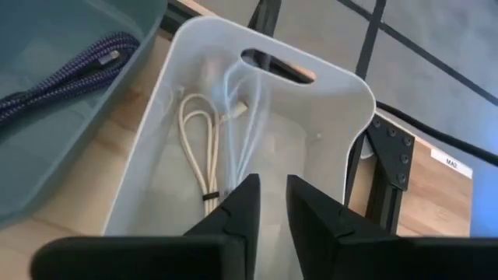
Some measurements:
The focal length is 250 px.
Question: Is the teal bin at column 50, row 28 positioned less than 9 centimetres from the arm's fingertips?
(1) No
(2) Yes
Answer: 1

Question: Is the white bin at column 324, row 108 less than 20 centimetres from where the fingers end?
(1) Yes
(2) No
Answer: 1

